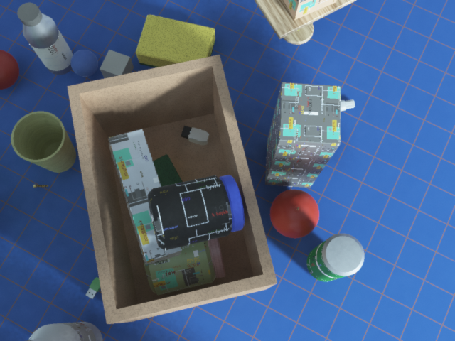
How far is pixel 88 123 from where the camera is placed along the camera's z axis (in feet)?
2.234

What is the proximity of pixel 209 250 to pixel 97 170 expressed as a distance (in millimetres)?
182

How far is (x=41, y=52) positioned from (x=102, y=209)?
11.58 inches

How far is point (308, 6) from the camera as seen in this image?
0.754 metres

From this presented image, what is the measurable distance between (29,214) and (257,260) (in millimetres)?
375

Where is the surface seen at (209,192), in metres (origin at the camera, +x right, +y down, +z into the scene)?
(-0.021, 0.025, 0.607)

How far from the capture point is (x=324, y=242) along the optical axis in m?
0.662

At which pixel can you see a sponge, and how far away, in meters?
(173,42), 0.829 meters

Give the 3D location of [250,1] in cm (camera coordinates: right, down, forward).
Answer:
(4.0, -29.0, 89.4)

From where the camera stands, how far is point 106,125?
2.564 feet

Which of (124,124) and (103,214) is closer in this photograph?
(103,214)

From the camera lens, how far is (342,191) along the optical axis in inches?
31.75

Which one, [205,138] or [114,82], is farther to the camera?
[205,138]

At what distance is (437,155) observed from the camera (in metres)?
0.823

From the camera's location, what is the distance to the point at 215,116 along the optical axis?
2.723ft

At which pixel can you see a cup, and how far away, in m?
(43, 141), 0.801 m

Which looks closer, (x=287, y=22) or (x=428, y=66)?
(x=287, y=22)

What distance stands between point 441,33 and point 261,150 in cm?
37.2

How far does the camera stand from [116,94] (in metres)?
0.691
